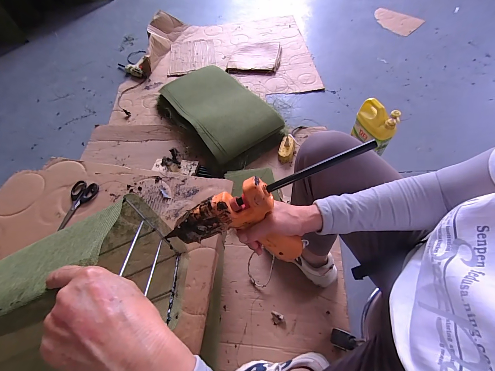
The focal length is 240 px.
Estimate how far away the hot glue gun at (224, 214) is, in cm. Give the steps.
Edges: (174, 223), (303, 246)
Real size ≈ 19.6 cm
Apparent size = √((303 − 174)² + (246 − 223)²) = 131 px
Depth = focal length × real size / apparent size = 240 × 19.6 / 131 = 35.9 cm
